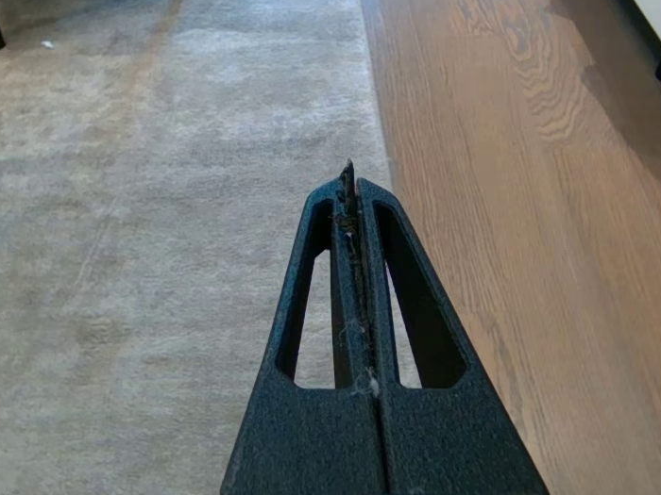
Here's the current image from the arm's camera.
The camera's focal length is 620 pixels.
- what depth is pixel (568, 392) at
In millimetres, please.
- It's about 797mm away.
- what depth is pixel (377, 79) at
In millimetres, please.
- It's about 1151mm away.
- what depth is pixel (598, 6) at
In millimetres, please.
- It's about 1301mm away.
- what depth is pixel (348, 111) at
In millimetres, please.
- It's about 1097mm away.
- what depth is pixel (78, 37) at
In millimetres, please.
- It's about 1228mm away.
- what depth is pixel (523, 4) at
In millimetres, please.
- It's about 1300mm away.
